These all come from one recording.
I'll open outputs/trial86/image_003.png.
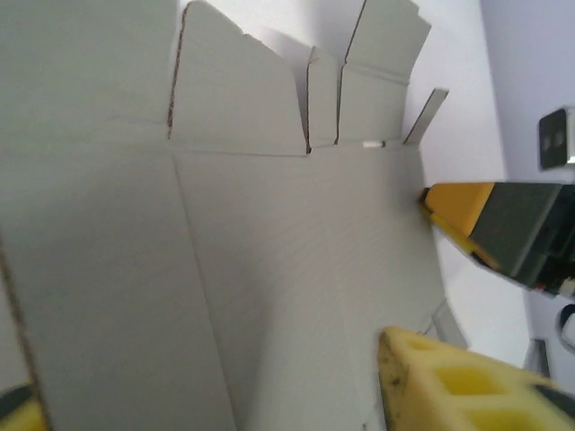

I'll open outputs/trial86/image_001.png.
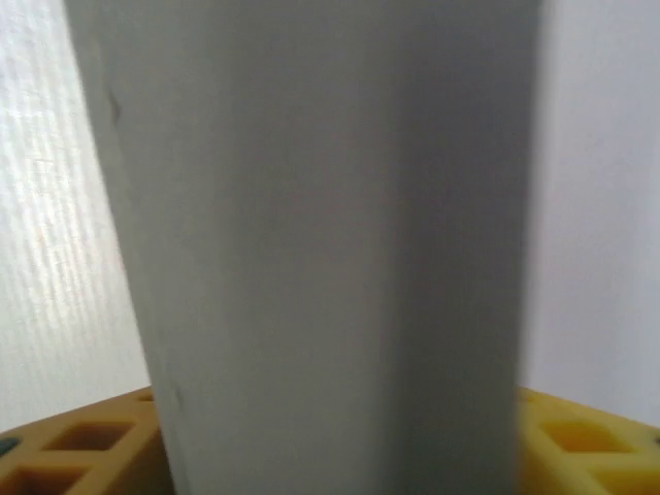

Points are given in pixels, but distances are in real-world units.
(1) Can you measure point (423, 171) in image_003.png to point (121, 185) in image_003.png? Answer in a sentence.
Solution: The estimated distance from point (121, 185) in image_003.png to point (423, 171) in image_003.png is 263 mm.
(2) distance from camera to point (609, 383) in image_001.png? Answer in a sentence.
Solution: From the lens, point (609, 383) in image_001.png is about 189 mm away.
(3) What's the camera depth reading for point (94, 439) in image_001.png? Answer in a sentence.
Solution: Measured from the camera, point (94, 439) in image_001.png is 71 mm away.
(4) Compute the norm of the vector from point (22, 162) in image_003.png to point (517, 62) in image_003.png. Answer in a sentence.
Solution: The straight-line distance between point (22, 162) in image_003.png and point (517, 62) in image_003.png is 739 mm.
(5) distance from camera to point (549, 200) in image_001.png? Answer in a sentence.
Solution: The scene depth at point (549, 200) in image_001.png is 159 mm.
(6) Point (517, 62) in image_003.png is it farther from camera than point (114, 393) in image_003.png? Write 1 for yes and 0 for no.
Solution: 1
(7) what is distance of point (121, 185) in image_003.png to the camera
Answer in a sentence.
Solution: The distance from the camera to point (121, 185) in image_003.png is 112 mm.
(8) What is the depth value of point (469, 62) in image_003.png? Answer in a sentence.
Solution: Seen from the camera, point (469, 62) in image_003.png lies at a depth of 476 mm.
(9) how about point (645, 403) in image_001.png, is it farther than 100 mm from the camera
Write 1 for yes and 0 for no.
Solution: 1
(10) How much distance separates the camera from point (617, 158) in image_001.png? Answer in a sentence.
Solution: Along the camera's viewing axis, point (617, 158) in image_001.png is 159 mm out.
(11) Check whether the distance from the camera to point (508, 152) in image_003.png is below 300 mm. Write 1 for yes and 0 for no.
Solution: 0
